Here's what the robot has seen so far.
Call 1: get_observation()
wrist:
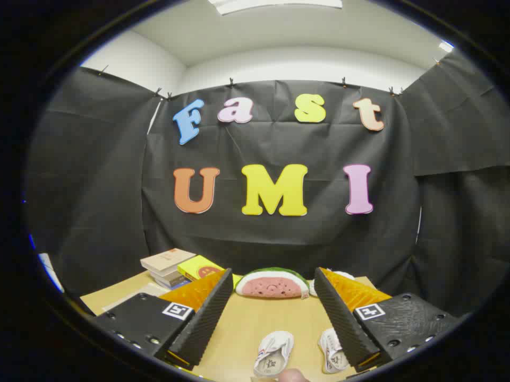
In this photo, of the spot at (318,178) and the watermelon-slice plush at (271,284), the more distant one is the spot at (318,178).
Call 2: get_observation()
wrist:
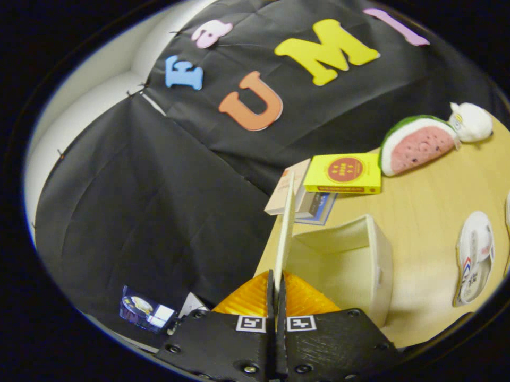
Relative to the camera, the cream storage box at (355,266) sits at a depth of 0.334m.
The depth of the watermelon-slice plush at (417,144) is 0.303m.
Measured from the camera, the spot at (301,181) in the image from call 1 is 0.893m away.
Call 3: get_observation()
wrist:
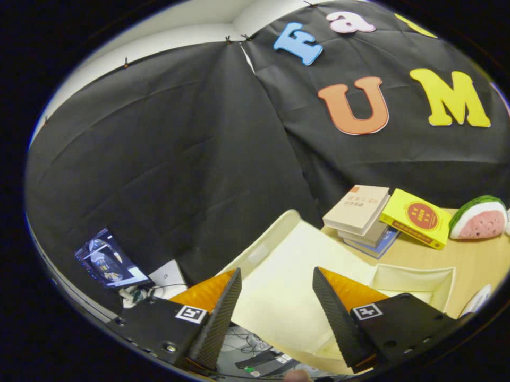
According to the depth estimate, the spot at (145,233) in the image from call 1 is 1.040m from the camera.
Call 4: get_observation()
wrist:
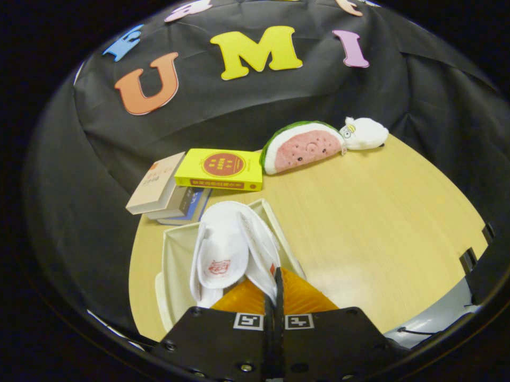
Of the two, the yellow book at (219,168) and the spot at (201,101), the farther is the spot at (201,101).
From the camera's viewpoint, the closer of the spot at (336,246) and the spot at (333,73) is the spot at (336,246).
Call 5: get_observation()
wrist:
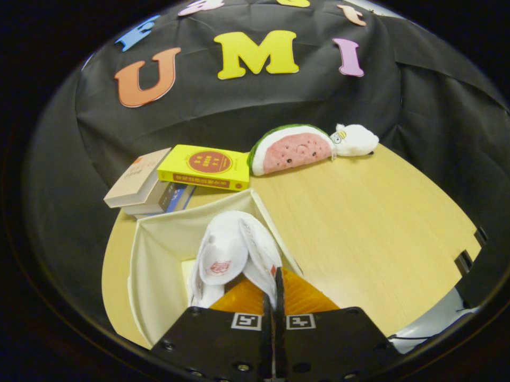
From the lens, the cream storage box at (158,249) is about 0.243m away.
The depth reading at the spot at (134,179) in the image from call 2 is 0.830m.
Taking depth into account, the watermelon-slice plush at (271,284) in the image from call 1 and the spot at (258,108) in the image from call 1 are 1.106m apart.
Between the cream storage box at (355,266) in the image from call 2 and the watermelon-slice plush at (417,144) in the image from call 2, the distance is 0.436m.
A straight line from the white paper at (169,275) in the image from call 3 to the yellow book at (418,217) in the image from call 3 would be 1.114m long.
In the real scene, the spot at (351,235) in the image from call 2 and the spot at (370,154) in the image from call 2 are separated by 0.382m, point to point.
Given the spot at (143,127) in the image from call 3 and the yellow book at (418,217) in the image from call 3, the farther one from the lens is the spot at (143,127) in the image from call 3.
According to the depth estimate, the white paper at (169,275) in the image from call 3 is 0.690m from the camera.
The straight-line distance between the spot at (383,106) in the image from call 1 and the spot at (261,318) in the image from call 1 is 1.549m.
